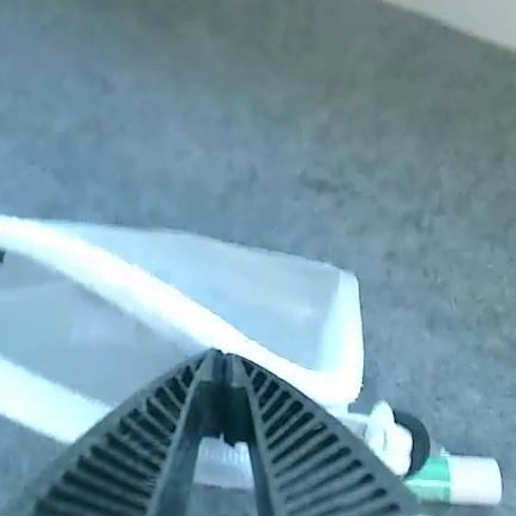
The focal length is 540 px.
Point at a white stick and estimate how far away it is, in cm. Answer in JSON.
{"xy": [451, 481], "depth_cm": 22.7}
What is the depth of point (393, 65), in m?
0.35
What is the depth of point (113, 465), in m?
0.09
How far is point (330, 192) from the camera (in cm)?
30.8
